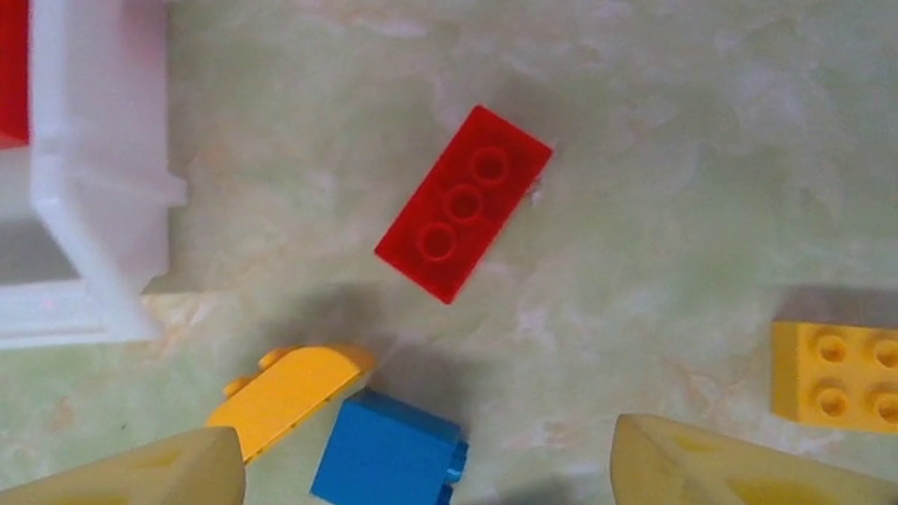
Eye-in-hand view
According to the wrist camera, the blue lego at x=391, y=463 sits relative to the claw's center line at 76mm down.
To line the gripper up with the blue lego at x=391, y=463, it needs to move 9mm left.
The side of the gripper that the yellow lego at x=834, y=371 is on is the right.
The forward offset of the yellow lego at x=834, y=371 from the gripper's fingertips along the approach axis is 77mm.
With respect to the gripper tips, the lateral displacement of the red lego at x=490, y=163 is 24mm right.
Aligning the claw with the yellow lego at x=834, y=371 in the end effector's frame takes 129mm right and 49mm down.
